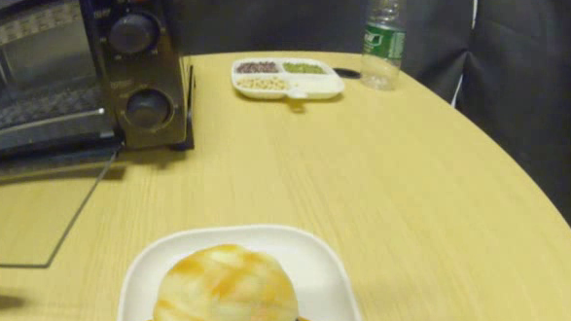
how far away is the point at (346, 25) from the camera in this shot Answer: It's roughly 0.707 metres from the lens.
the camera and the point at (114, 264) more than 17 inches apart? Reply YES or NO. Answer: NO
